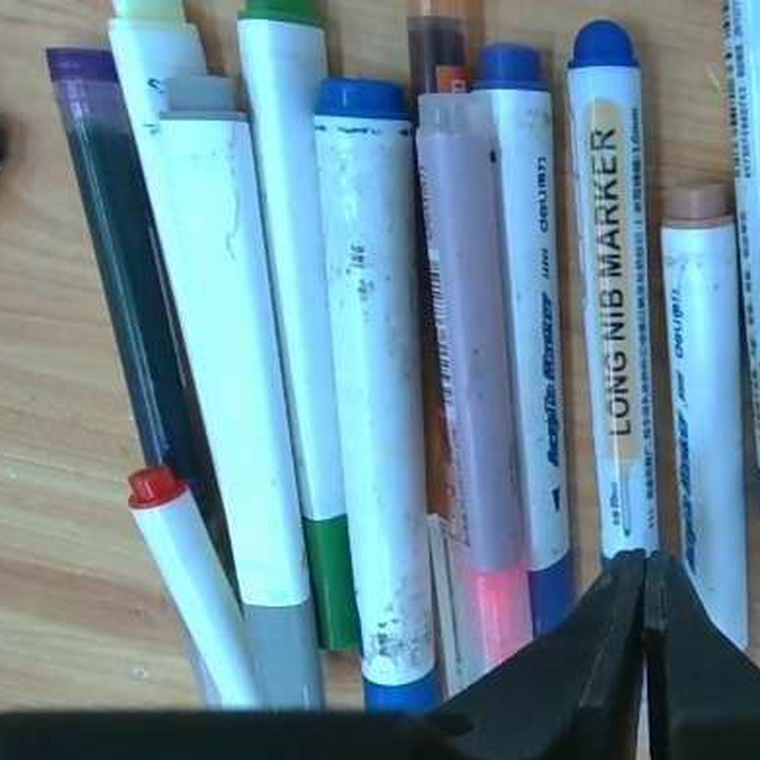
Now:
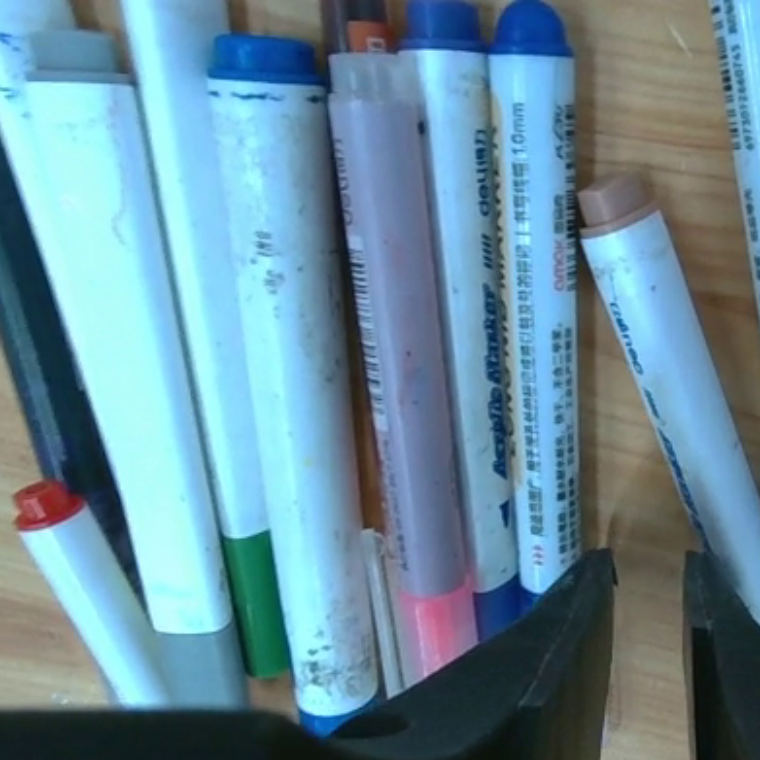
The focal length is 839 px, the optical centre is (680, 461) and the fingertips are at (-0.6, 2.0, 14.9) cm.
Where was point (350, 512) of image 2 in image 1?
[419, 497]
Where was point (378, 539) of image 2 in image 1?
[441, 522]
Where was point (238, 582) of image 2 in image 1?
[316, 560]
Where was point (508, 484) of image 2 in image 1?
[559, 472]
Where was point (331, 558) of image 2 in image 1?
[402, 538]
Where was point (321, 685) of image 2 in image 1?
[388, 656]
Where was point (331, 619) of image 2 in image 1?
[400, 594]
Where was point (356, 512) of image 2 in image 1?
[423, 498]
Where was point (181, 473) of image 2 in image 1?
[273, 459]
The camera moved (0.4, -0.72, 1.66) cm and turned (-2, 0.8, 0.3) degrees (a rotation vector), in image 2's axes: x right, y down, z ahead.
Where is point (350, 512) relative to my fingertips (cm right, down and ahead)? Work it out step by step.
In image 1: (419, 497)
Lens distortion: small
Without the rotation = (419, 497) rotated by (2, -0.8, -0.3) degrees = (406, 469)
Parallax in x = 406 − 350 = 56 px
Pixels from centre = 406 − 680 = -274 px
Depth = (focal length × move right − pixels from centre × move ahead) ÷ parallax = (839 × 0.4 − (-274) × 1.66) ÷ 56 = (335.6 − (-454.84)) ÷ 56 = 790.44 ÷ 56 = 14.1 cm
Right of the camera = (x − centre x) × depth ÷ focal length = (350 − 680) × 14.1 ÷ 839 = -5.5 cm
Down from the camera = (y − centre y) × depth ÷ focal length = (512 − 461) × 14.1 ÷ 839 = 0.9 cm
Offset = (right, down, depth) − fingertips = (-5.5, 0.9, 14.1) − (-0.6, 2.0, 14.9) = (-4.9, -1.1, -0.8) cm
Would the fingertips close on that exact spot? maybe
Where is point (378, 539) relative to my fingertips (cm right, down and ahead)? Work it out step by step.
In image 1: (441, 522)
Lens distortion: small
Without the rotation = (441, 522) rotated by (2, -0.8, -0.3) degrees = (429, 494)
Parallax in x = 429 − 378 = 51 px
Pixels from centre = 429 − 680 = -251 px
Depth = (focal length × move right − pixels from centre × move ahead) ÷ parallax = (839 × 0.4 − (-251) × 1.66) ÷ 51 = (335.6 − (-416.66)) ÷ 51 = 752.26 ÷ 51 = 14.8 cm
Right of the camera = (x − centre x) × depth ÷ focal length = (378 − 680) × 14.8 ÷ 839 = -5.3 cm
Down from the camera = (y − centre y) × depth ÷ focal length = (539 − 461) × 14.8 ÷ 839 = 1.4 cm
Offset = (right, down, depth) − fingertips = (-5.3, 1.4, 14.8) − (-0.6, 2.0, 14.9) = (-4.7, -0.6, -0.1) cm
Would the fingertips close on that exact spot? maybe
